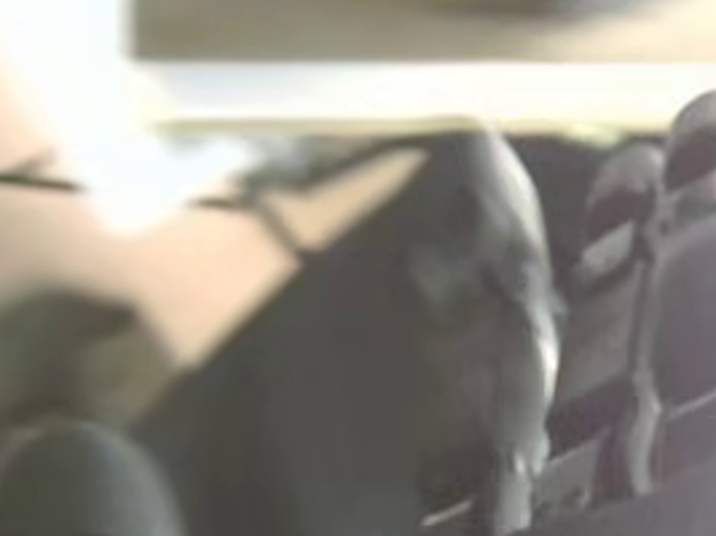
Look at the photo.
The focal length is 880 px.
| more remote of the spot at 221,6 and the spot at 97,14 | the spot at 97,14 |
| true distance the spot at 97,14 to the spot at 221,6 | 35 cm |
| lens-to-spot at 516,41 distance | 21 cm |
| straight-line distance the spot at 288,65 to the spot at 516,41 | 5 cm |
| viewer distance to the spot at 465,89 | 21 cm |
